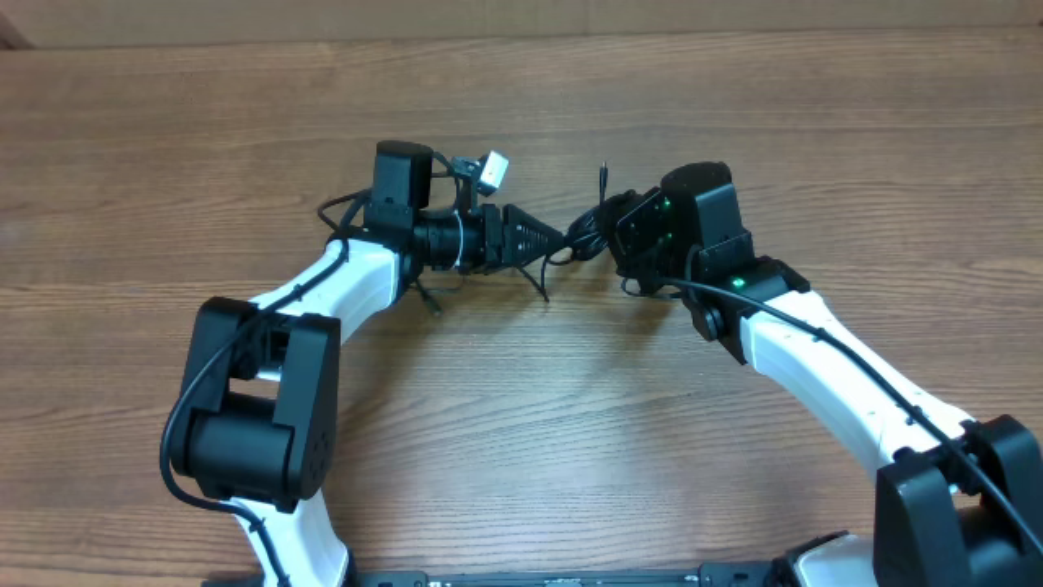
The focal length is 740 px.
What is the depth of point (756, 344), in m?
0.582
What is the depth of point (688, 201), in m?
0.636
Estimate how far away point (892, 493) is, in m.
0.428
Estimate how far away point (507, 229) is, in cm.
78.7
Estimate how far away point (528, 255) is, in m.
0.802
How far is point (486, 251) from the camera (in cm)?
77.1
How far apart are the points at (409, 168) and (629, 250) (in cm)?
23.3
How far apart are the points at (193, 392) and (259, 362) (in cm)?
5.2
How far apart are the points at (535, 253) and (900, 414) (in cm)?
42.5
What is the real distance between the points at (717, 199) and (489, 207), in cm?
25.3
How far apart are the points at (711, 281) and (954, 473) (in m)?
0.249
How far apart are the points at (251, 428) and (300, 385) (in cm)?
4.3
